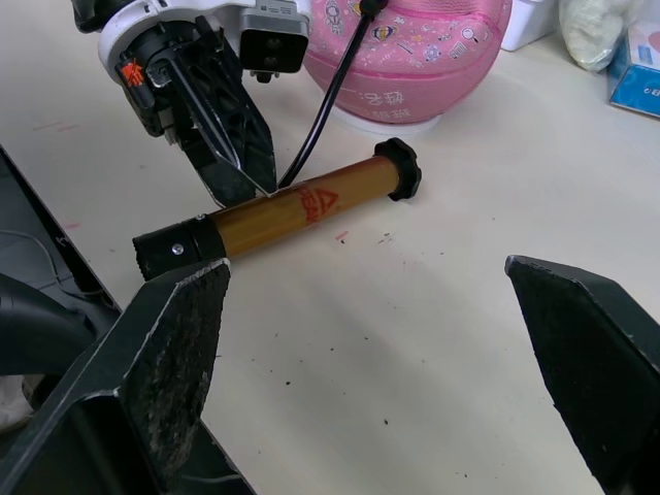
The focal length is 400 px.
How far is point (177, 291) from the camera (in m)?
0.072
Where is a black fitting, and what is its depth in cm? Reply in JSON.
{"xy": [402, 155], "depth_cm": 28.1}
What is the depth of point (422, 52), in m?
0.273
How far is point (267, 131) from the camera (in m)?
0.189
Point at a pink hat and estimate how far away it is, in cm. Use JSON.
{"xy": [427, 52], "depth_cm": 27.2}
